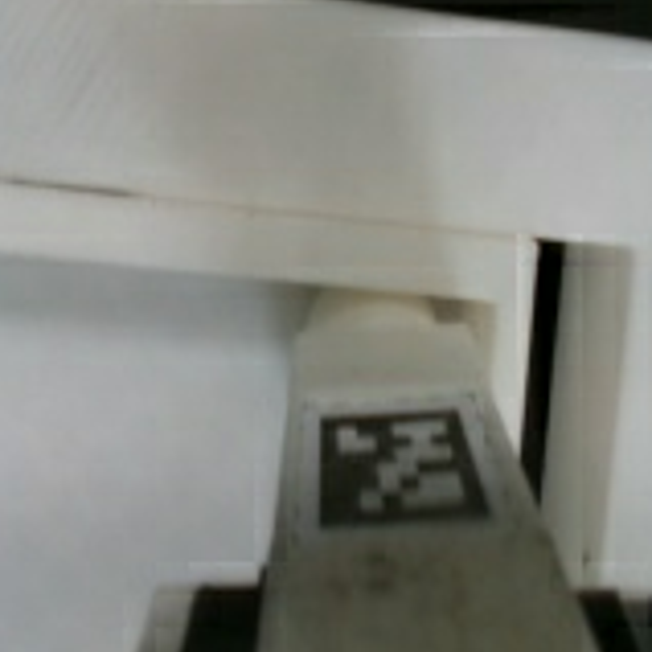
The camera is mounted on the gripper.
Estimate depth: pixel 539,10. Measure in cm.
~13.4 cm

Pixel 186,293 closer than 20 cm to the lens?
yes

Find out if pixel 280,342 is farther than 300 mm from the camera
no

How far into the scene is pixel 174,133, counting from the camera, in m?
~0.109 m

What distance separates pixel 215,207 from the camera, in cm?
~11.1 cm

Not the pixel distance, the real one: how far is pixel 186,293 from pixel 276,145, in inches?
~1.5 in

